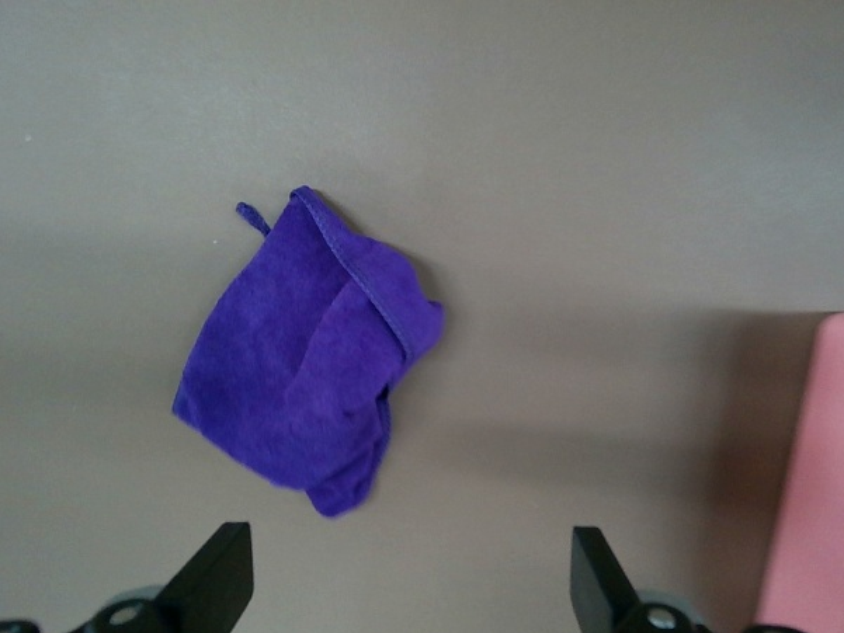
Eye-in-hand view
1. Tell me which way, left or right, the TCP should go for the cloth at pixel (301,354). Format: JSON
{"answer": "left"}
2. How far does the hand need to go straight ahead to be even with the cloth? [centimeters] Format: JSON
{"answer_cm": 16.7}
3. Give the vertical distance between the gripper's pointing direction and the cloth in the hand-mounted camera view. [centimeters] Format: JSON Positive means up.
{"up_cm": 3.2}
